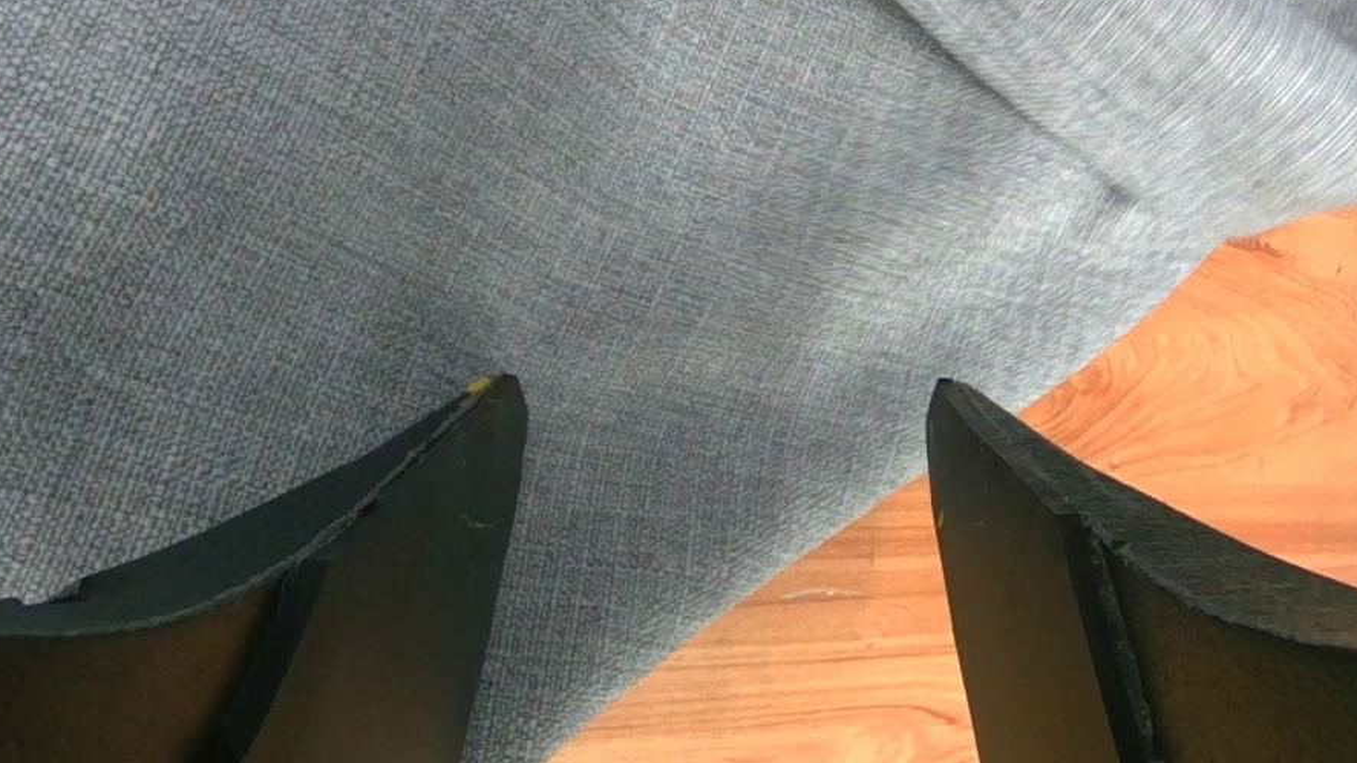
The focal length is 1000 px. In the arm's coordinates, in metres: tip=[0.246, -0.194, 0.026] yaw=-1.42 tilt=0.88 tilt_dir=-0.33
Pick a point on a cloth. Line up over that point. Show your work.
Cloth: pixel (706, 71)
Going straight down, the gripper lands at: (661, 382)
Error right in the image: about 0.007 m
Error up in the image: about 0.052 m
Image right, in the arm's axes = (cos(yaw), sin(yaw)) = (cos(-1.42), sin(-1.42)) = (0.150, -0.989)
Image up, in the arm's axes = (-sin(yaw), cos(yaw)) = (0.989, 0.150)
Move = error right * image right + error up * image up = 0.007 * (0.150, -0.989) + 0.052 * (0.989, 0.150) = (0.052, 0.001) m
New position = tip + move = (0.246, -0.194) + (0.052, 0.001) = (0.298, -0.193) m
Distance to move = sqrt(0.052^2 + 0.001^2) = 0.052 m
Lined up already (within 0.02 m)? 0.052 >= 0.02, so no
